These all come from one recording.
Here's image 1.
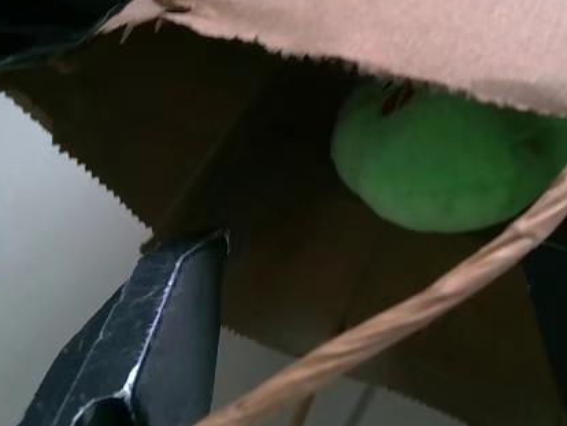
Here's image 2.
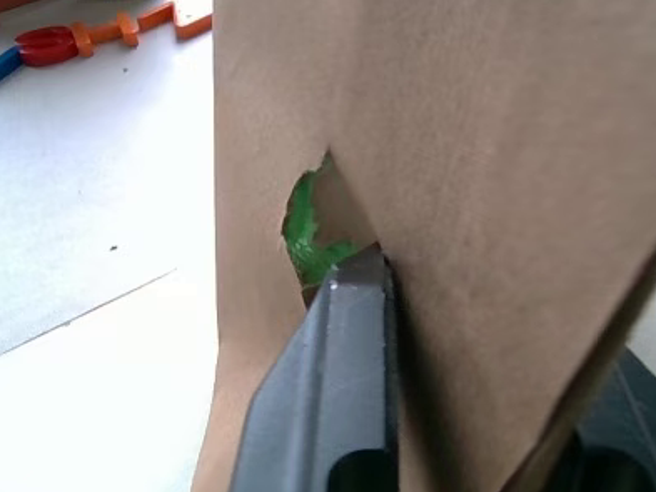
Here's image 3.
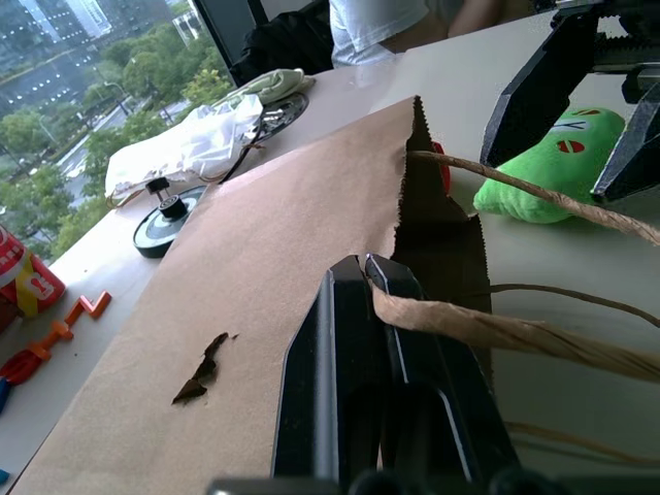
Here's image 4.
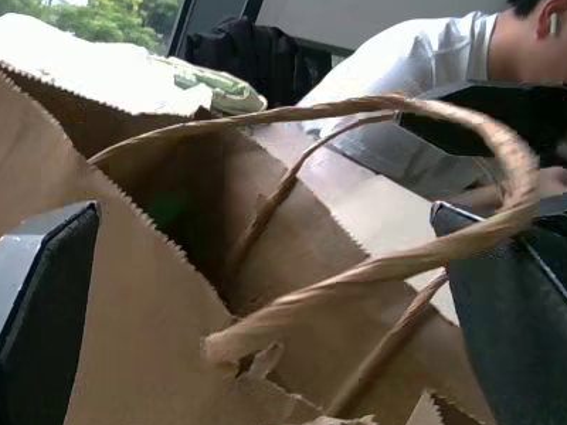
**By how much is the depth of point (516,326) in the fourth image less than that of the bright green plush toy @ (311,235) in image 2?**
2.9 cm.

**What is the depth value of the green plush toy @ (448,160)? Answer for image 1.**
15.0 cm.

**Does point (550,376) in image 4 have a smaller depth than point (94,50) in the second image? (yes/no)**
Yes.

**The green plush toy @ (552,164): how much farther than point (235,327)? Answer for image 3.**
7.2 cm.

